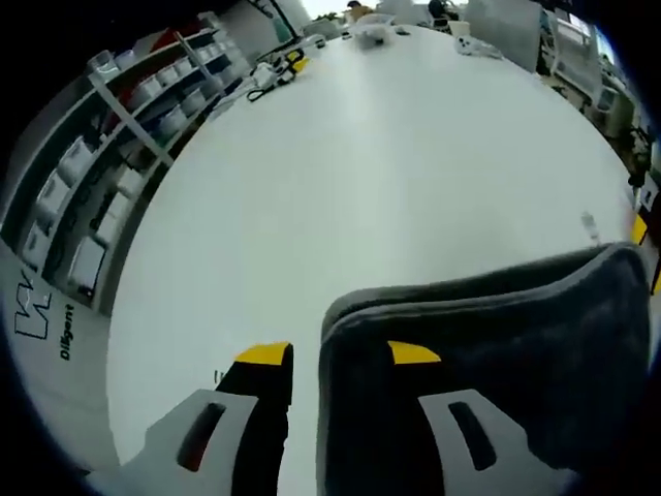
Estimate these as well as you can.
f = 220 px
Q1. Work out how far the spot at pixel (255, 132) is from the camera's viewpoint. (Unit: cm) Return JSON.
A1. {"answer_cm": 39.8}

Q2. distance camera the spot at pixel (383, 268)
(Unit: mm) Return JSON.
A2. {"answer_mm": 164}

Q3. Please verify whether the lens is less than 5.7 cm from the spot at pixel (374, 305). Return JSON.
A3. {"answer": false}

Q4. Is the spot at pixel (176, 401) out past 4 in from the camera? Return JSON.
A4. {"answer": true}

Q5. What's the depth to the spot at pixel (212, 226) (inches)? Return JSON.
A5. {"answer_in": 11.3}

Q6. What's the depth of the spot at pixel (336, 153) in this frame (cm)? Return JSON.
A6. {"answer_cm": 25.3}

